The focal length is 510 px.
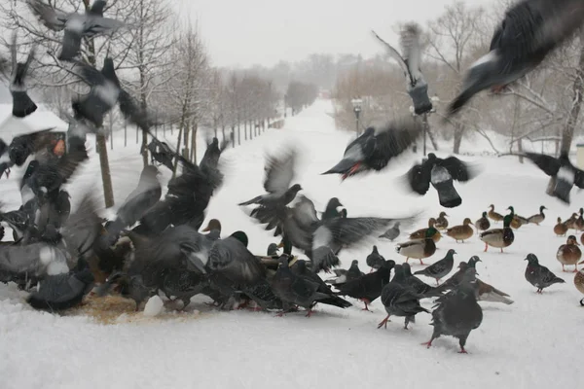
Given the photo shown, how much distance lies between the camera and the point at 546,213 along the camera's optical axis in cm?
1705

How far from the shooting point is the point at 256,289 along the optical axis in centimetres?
578

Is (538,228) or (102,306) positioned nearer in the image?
(102,306)

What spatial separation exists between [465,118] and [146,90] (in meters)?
12.9

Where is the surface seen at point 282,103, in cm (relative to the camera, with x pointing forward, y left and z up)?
(5831, 106, 1042)

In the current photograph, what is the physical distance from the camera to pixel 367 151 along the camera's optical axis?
10.4 ft

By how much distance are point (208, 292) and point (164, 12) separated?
35.9ft

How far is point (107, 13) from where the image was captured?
11992 mm

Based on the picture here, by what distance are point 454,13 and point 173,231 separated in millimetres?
11470

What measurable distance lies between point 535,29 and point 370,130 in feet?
6.47

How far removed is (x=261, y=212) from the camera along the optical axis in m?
5.83

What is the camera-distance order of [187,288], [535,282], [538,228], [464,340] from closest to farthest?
[464,340]
[187,288]
[535,282]
[538,228]

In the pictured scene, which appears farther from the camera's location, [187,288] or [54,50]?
[54,50]

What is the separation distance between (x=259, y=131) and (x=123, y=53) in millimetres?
22756

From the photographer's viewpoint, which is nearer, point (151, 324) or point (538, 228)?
point (151, 324)

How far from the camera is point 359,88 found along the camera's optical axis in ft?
110

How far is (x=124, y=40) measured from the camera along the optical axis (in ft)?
44.0

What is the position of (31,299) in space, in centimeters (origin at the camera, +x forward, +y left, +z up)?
(543, 278, -112)

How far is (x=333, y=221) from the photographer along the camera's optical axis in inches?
205

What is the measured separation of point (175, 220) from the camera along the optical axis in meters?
5.82

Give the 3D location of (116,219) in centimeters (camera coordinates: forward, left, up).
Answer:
(535, 184, -26)

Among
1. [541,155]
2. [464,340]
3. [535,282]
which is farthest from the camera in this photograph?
[535,282]

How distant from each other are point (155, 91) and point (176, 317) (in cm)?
980
